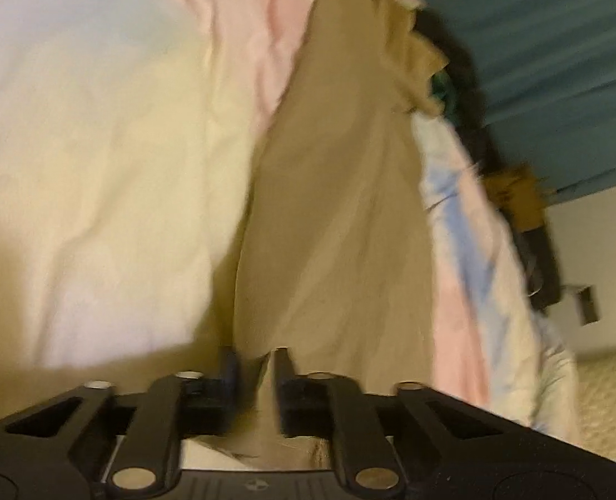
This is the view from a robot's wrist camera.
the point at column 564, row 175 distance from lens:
72.5 inches.
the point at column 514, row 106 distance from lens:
63.4 inches.
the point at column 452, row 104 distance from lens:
49.4 inches.
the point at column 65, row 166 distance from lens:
5.5 inches.
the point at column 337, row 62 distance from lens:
14.1 inches.
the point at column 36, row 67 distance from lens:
5.3 inches.
